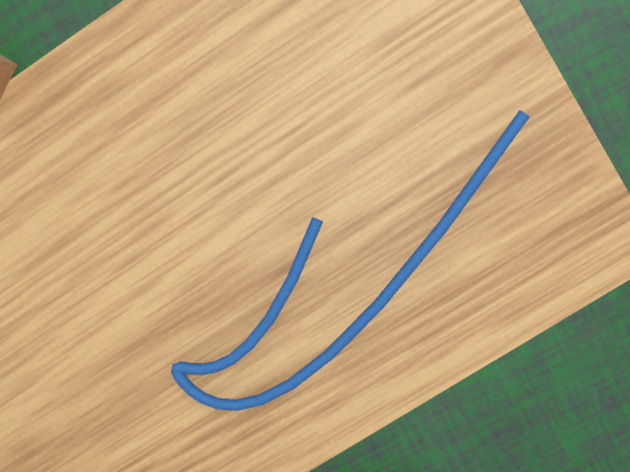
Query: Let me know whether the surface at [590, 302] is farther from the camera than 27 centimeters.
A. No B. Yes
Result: B.
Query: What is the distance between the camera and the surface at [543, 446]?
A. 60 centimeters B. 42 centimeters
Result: B.
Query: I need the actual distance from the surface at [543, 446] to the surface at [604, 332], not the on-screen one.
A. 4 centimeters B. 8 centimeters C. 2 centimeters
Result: B.
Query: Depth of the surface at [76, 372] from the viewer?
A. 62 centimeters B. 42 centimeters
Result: B.
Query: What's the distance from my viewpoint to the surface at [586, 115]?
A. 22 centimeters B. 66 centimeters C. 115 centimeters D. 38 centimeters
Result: D.
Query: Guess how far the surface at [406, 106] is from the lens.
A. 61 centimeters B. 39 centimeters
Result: B.
